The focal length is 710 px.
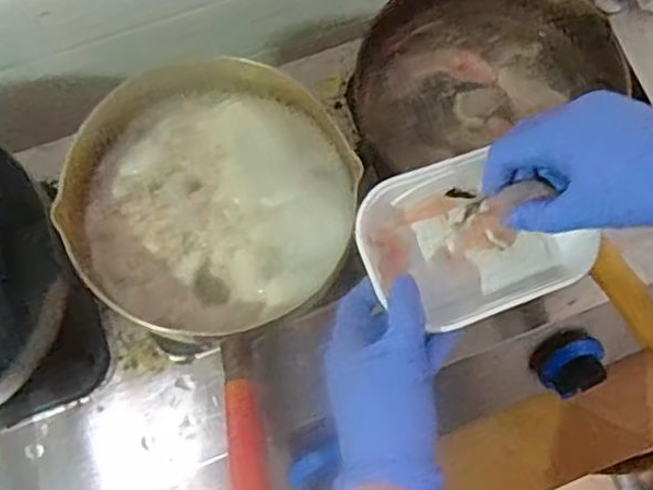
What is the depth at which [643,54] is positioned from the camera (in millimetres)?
782

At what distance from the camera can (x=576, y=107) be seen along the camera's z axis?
1.258ft

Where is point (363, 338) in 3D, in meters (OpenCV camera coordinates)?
(0.020, 0.051, 0.386)

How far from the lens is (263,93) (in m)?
0.557

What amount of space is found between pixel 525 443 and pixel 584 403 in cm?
6.7

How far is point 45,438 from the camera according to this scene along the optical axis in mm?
556

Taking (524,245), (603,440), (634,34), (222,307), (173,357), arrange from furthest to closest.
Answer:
(634,34) > (603,440) > (173,357) > (222,307) > (524,245)

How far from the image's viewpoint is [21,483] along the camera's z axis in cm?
55.0

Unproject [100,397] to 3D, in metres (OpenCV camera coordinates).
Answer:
(-0.176, 0.119, 0.567)

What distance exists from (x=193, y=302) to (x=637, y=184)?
12.19 inches

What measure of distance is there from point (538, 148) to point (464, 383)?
0.360 m

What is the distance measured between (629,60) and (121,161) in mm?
563

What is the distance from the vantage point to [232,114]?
557mm

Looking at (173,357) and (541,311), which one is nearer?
(173,357)

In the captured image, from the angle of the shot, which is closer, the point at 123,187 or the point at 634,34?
the point at 123,187

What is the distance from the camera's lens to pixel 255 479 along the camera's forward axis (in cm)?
44.8

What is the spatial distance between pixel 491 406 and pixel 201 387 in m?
0.287

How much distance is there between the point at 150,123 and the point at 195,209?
0.261 feet

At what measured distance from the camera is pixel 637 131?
1.205 feet

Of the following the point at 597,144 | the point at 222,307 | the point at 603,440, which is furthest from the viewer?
the point at 603,440

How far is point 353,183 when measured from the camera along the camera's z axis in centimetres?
53.7

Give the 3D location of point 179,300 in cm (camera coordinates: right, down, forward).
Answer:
(-10.5, 4.0, 52.1)

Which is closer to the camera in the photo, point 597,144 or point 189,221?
point 597,144
